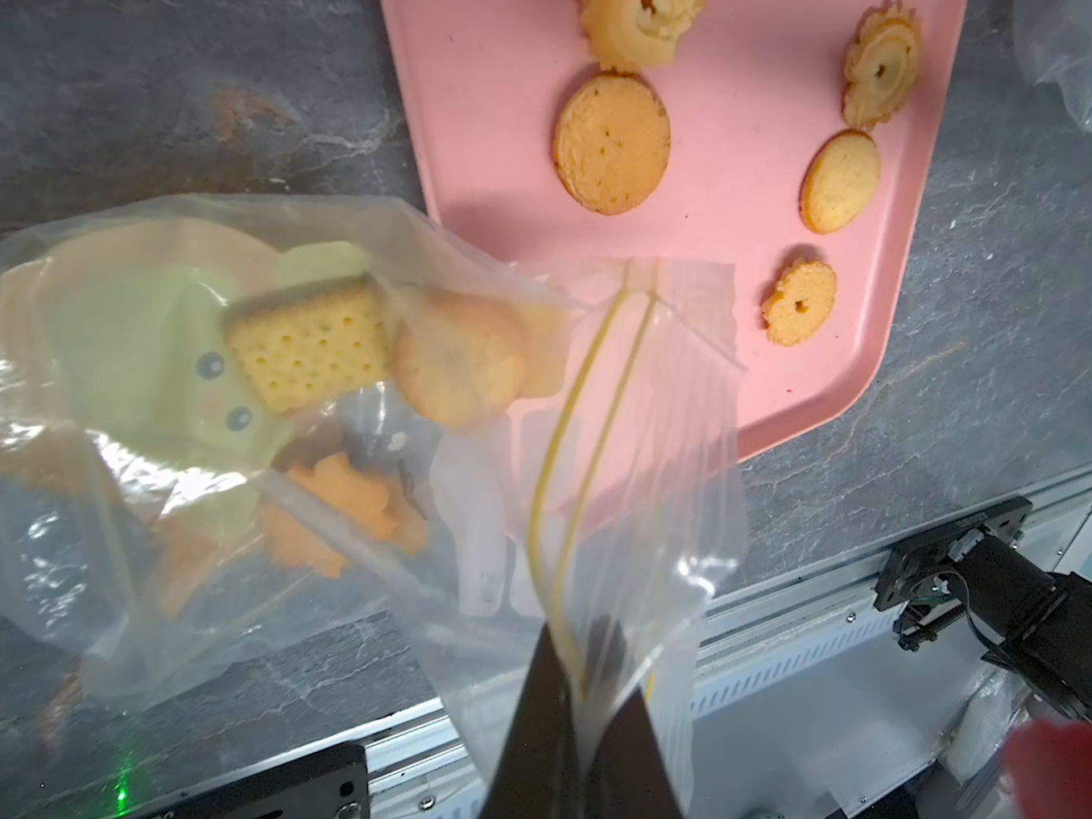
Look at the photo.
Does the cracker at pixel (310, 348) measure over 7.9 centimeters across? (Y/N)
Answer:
N
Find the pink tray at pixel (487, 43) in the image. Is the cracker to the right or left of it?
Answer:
left
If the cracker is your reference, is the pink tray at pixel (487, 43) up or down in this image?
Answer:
up
